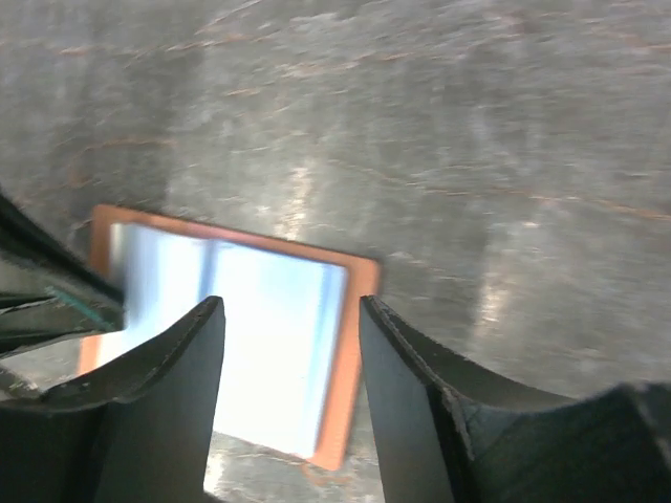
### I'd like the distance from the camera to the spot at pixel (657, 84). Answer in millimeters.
Maybe 179 millimeters.

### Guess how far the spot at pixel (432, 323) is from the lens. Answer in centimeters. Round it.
Estimated at 21 centimeters.

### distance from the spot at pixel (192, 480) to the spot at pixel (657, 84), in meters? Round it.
It's about 0.21 meters.

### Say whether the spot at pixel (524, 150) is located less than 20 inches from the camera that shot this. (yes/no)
yes

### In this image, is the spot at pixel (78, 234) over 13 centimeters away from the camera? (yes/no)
yes

